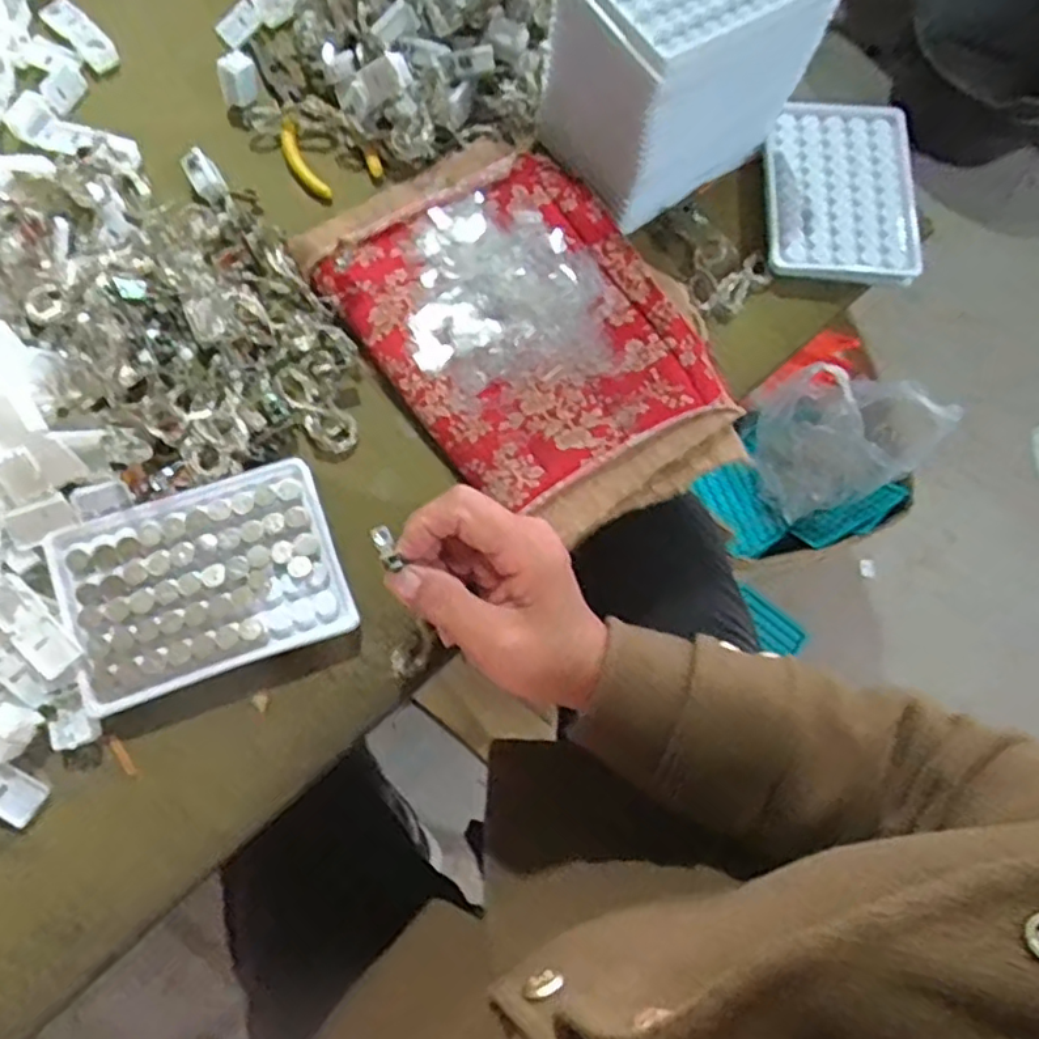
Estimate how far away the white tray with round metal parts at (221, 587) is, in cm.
37.9
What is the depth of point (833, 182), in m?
0.49
